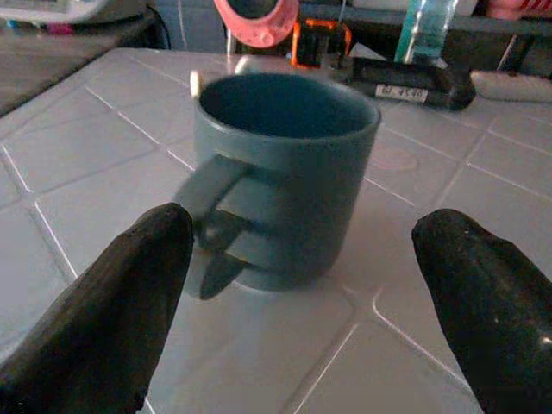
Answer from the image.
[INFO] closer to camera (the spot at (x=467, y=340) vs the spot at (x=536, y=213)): spot at (x=467, y=340)
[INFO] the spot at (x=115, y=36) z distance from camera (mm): 593
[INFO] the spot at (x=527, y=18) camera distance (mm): 559
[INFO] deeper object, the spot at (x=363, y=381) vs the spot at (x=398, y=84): spot at (x=398, y=84)
